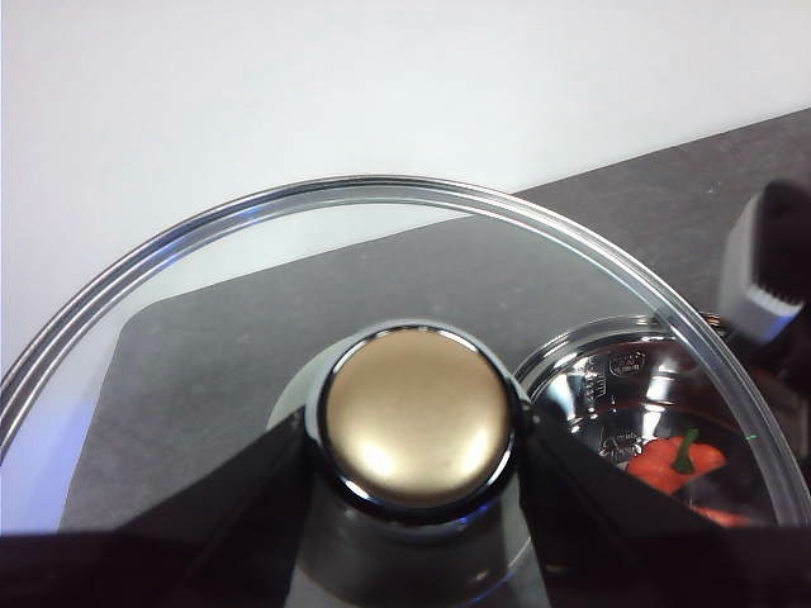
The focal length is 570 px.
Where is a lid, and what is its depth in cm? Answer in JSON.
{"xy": [207, 335], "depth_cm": 77.6}
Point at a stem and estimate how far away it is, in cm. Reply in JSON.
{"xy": [682, 465], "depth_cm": 39.3}
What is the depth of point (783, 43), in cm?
79.7
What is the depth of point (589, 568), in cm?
8.7
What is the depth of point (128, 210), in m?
0.749
